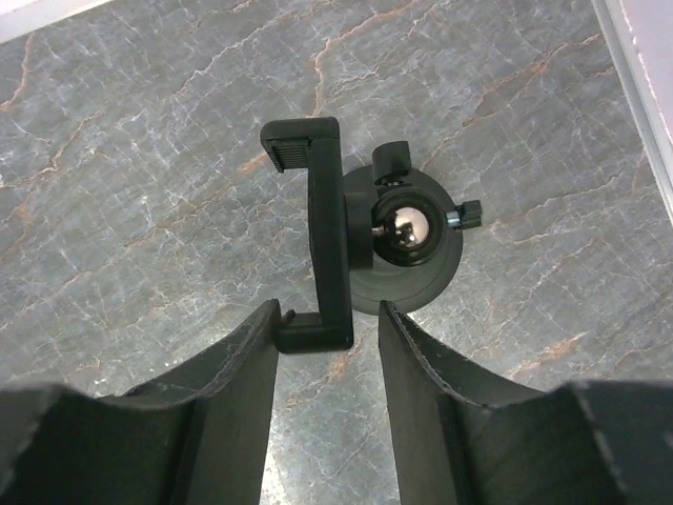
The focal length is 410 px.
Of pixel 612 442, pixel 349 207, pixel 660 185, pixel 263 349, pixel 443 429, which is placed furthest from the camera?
pixel 660 185

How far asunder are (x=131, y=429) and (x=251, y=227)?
0.280m

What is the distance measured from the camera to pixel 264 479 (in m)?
0.318

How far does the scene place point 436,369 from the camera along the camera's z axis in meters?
0.085

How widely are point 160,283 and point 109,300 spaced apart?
44mm

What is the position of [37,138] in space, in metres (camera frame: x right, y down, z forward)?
(-0.243, -0.094, 0.332)

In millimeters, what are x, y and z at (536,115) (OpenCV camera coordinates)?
(152, -104, 306)

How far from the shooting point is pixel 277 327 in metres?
0.131

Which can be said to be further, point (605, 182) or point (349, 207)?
point (605, 182)

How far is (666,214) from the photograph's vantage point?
30.0cm

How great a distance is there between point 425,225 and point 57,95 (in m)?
0.343

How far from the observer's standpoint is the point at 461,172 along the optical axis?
12.20 inches

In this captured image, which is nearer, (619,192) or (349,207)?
(349,207)

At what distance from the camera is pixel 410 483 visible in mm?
90

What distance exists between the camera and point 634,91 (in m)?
0.304

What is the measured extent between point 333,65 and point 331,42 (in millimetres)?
18

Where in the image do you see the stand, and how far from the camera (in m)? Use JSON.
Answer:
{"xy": [327, 210], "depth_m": 0.125}

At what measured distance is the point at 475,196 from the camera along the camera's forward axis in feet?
1.014
